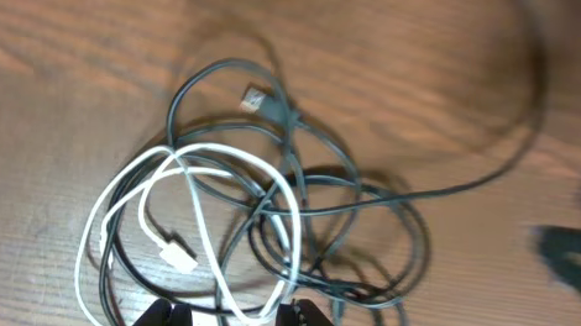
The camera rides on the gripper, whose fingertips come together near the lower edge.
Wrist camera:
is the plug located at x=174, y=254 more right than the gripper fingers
No.

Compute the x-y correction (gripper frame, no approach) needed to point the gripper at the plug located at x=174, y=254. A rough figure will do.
It's 43 millimeters to the left and 108 millimeters down.

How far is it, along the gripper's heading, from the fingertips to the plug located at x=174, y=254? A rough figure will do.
Estimated 172 millimeters.

